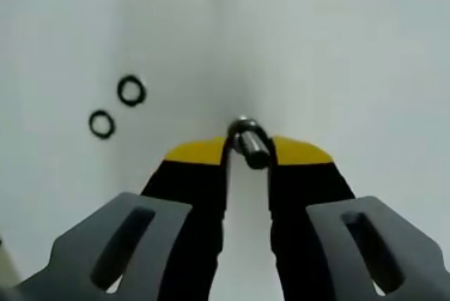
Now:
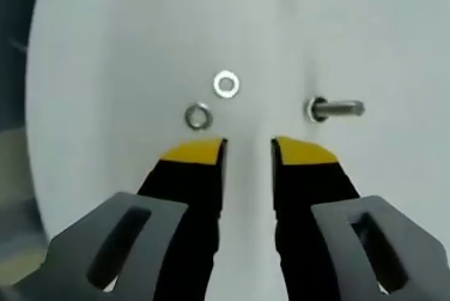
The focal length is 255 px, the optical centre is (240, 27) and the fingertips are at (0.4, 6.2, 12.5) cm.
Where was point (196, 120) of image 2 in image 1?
[100, 125]
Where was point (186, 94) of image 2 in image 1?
[92, 94]
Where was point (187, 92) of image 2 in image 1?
[93, 93]
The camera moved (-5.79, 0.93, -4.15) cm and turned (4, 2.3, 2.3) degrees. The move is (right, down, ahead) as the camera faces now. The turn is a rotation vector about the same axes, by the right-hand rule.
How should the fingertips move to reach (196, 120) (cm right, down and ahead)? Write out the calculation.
In image 1: (100, 125)
Lens distortion: too large to triangulate
Depth by eye ≈ 16.6 cm
Right of the camera ≈ -3.0 cm
Down from the camera ≈ 6.4 cm
From the fingertips = (right, down, depth) - fingertips = (-3.0, 6.4, 16.6) - (0.4, 6.2, 12.5) = (-3.4, 0.2, 4.1) cm
Would closing now pinch that exact spot? no
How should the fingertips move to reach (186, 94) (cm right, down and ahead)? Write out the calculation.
In image 1: (92, 94)
Lens distortion: too large to triangulate
Depth by eye ≈ 17.0 cm
Right of the camera ≈ -3.8 cm
Down from the camera ≈ 4.6 cm
From the fingertips = (right, down, depth) - fingertips = (-3.8, 4.6, 17.0) - (0.4, 6.2, 12.5) = (-4.2, -1.6, 4.5) cm
Would closing now pinch that exact spot? no
